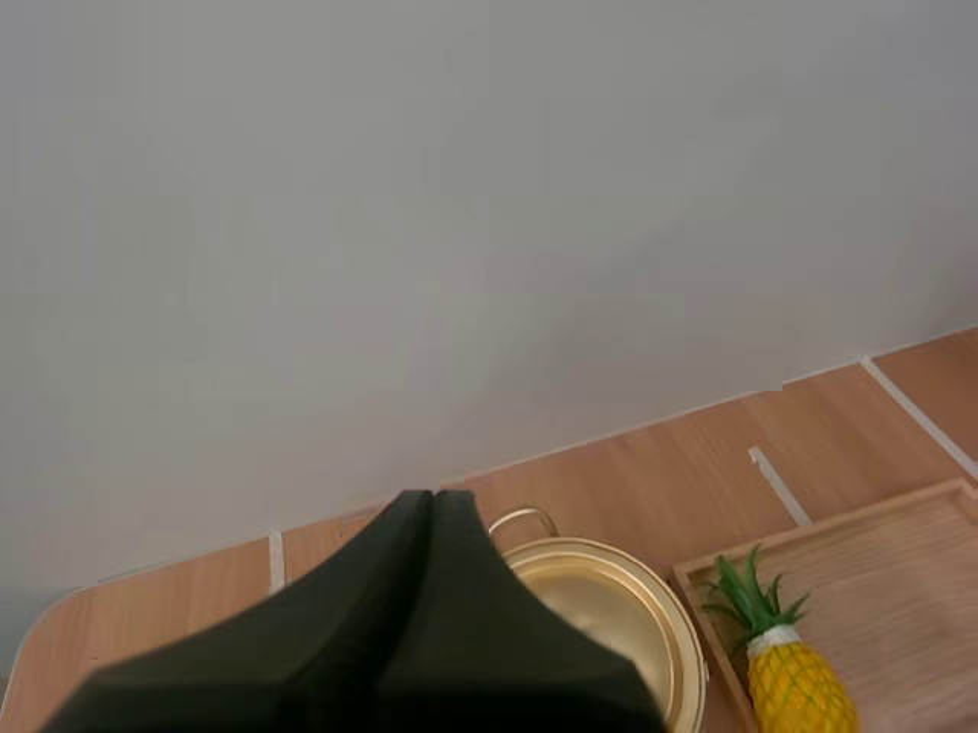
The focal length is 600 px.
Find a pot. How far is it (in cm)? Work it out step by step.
Pixel: (612, 611)
Edges: (548, 537), (707, 696)
Apparent size = √((707 − 548)² + (696 − 537)²) = 225 px
Physical size ≈ 14.3 cm
Distance from the camera = focal length × physical size ÷ apparent size = 600 × 14.3 ÷ 225 = 38.1 cm
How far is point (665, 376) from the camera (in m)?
0.54
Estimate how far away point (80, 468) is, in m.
0.42
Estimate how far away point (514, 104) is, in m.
0.31
